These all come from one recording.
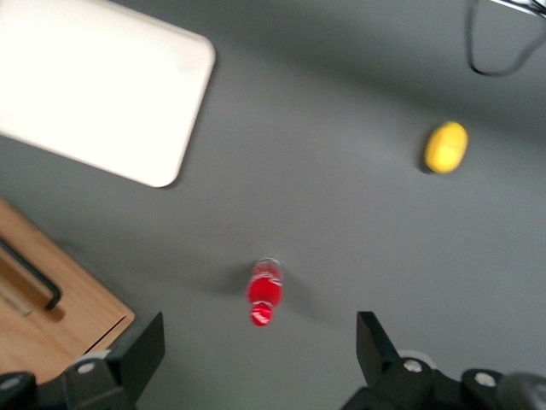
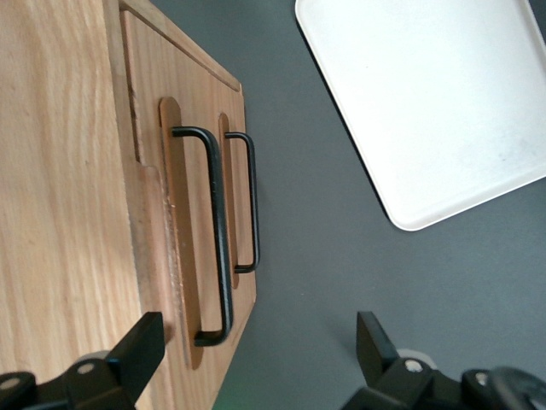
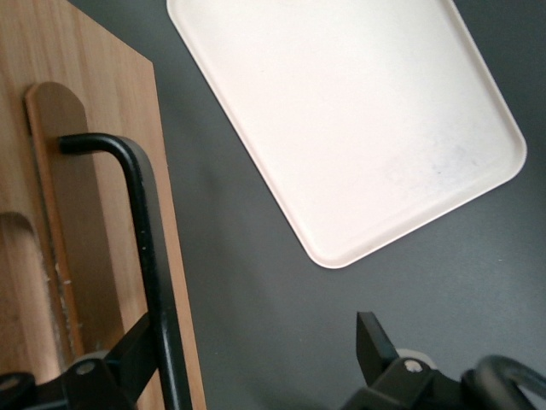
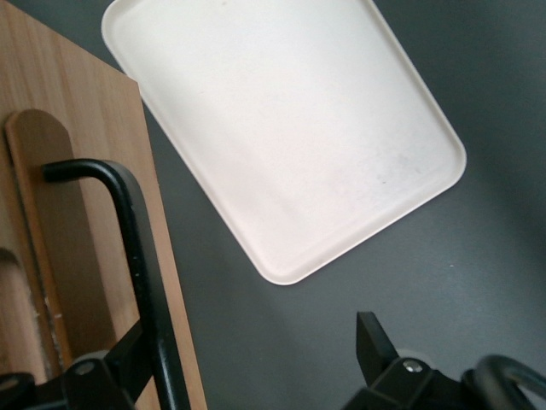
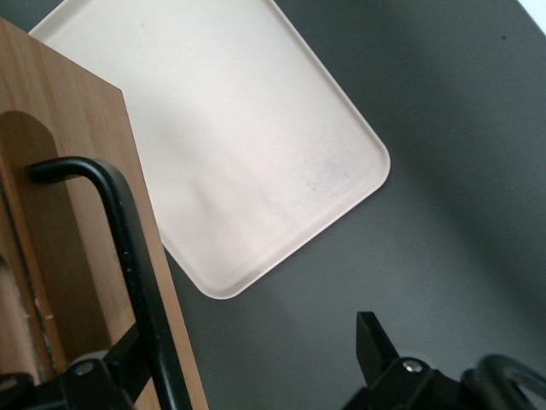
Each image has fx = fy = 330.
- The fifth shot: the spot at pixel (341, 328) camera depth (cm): 40
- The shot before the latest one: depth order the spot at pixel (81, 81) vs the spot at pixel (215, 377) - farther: spot at pixel (215, 377)
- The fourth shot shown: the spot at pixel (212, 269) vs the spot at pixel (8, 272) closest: spot at pixel (8, 272)
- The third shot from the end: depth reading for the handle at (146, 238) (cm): 12
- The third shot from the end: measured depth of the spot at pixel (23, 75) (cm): 14
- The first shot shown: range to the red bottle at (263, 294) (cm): 47
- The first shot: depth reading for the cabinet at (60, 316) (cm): 49
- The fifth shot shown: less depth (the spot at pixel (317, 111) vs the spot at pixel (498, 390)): spot at pixel (498, 390)
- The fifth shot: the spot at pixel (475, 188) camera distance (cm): 37
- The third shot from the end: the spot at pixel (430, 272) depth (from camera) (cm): 39
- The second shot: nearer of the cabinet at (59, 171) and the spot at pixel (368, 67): cabinet at (59, 171)
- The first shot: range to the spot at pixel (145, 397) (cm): 64
